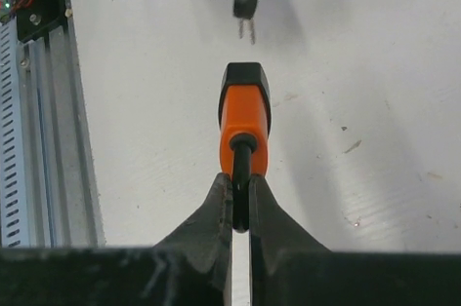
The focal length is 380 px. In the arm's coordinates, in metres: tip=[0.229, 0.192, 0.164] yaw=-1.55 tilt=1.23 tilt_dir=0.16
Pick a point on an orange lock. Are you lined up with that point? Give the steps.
Orange lock: pixel (245, 111)
Where the gripper would land if it went straight down: (314, 220)
Offset right in the image ≈ 0.004 m
Offset up in the image ≈ 0.026 m
Image right, in the arm's axes = (cos(yaw), sin(yaw)) = (cos(-1.55), sin(-1.55)) = (0.021, -1.000)
Image up, in the arm's axes = (-sin(yaw), cos(yaw)) = (1.000, 0.021)
Move = offset right × image right + offset up × image up = 0.004 × (0.021, -1.000) + 0.026 × (1.000, 0.021) = (0.026, -0.003) m
Target = tip + move = (0.229, 0.192) + (0.026, -0.003) = (0.255, 0.189) m
Length of the move = √(0.026² + (-0.003)²) = 0.026 m
Lined up (within 0.02 m)? 0.026 ≥ 0.02, so no
